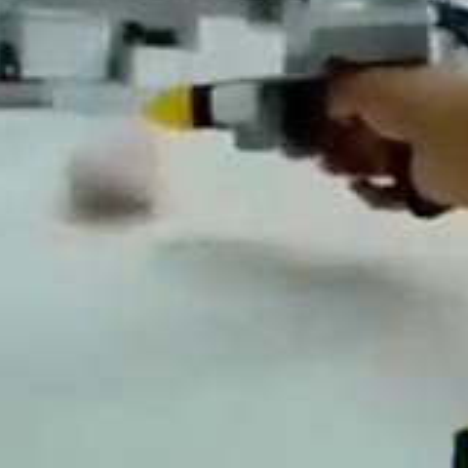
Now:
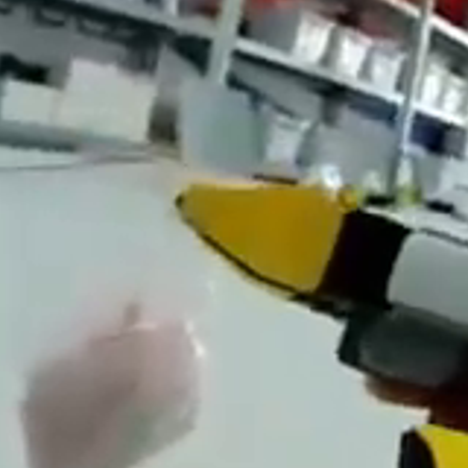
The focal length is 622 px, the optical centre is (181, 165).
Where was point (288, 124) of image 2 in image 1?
hidden
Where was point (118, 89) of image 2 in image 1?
[249, 41]
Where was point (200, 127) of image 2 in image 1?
hidden
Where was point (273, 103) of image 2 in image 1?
hidden
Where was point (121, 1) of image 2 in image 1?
out of view
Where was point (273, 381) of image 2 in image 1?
out of view
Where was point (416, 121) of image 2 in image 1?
out of view
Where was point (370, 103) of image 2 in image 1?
out of view
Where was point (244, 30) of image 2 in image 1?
out of view
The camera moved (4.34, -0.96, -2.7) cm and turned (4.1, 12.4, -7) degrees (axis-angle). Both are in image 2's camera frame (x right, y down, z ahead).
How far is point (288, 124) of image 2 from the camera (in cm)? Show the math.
In image 1: hidden, so can't triangulate
Depth by eye: about 364.6 cm
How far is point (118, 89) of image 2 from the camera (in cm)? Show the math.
In image 1: (249, 41)
Lens distortion: small
With the camera's turn undone = (249, 41) rotated by (-4.1, -12.4, 7) degrees = (126, 88)
Parallax in x = 126 - 118 = 8 px, too small to triangulate
Depth by eye: about 285.4 cm
